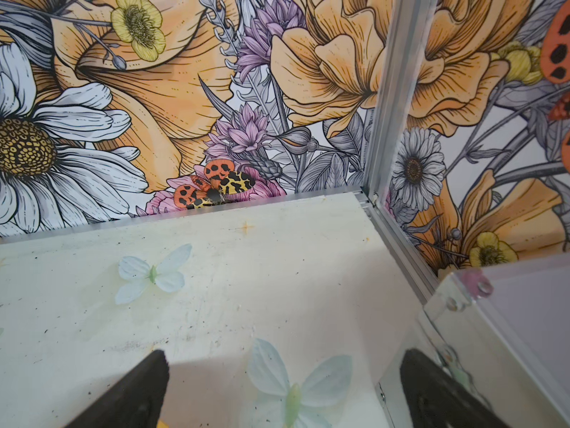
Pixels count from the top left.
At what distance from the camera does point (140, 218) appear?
I'd estimate 17.5 in.
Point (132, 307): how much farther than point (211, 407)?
It's 3.3 in farther away.
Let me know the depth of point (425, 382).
The depth is 2.9 in.
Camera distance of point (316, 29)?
13.2 in.
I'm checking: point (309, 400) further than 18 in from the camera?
no
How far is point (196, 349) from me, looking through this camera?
Point (196, 349) sits about 9.9 in away.
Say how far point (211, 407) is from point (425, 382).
Best guess: 8.4 in.
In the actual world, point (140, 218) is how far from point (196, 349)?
Looks like 11.3 in.
